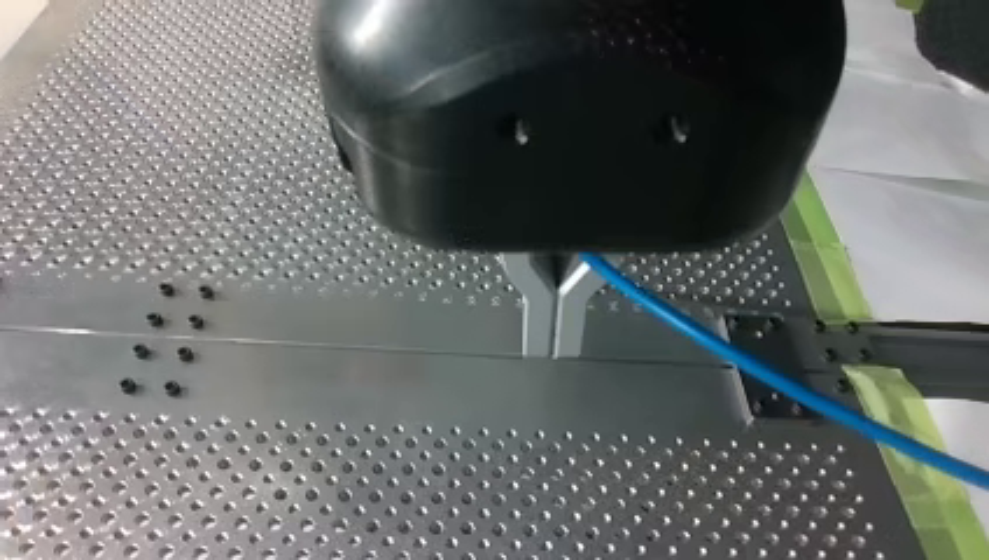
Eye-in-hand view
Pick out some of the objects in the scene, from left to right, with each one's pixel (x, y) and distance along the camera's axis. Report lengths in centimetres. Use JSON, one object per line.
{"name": "green tape", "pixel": [833, 290], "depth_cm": 62.5}
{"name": "green tape", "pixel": [943, 519], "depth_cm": 48.8}

